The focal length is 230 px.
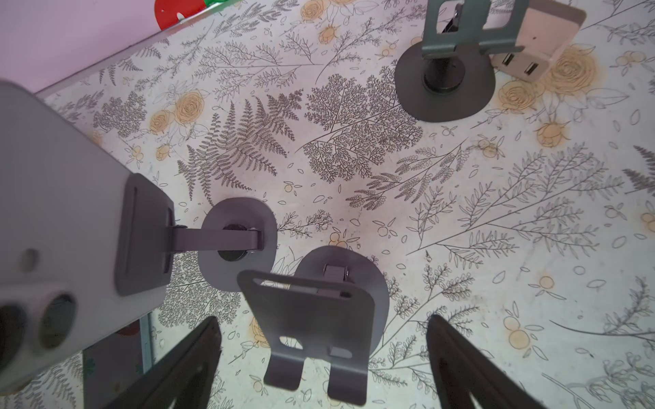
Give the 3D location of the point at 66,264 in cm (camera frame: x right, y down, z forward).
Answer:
(-8.7, 2.1, 7.8)

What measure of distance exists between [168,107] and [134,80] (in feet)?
0.248

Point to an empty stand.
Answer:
(312, 319)

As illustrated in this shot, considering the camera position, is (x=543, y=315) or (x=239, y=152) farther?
(x=239, y=152)

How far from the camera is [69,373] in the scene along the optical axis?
0.231 m

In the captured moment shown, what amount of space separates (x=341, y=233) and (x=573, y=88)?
0.218 meters

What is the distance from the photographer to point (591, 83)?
0.183 meters

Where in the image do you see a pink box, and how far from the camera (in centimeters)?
(531, 42), 17.4 centimeters

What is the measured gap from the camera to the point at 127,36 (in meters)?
0.328

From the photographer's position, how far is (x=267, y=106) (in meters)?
0.245

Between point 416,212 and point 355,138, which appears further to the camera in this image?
point 355,138

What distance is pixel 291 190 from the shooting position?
0.720 ft

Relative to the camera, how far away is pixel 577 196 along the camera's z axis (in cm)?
17.0

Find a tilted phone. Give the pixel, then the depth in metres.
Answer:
[53, 219], 0.072 metres

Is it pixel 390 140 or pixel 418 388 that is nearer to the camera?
pixel 418 388

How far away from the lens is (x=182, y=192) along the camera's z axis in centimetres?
24.6

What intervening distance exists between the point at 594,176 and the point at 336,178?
19.4 cm

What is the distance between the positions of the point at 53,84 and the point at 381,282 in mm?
542

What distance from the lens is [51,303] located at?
0.236 ft

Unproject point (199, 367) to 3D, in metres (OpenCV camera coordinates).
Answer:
(-0.043, 0.056, 0.080)
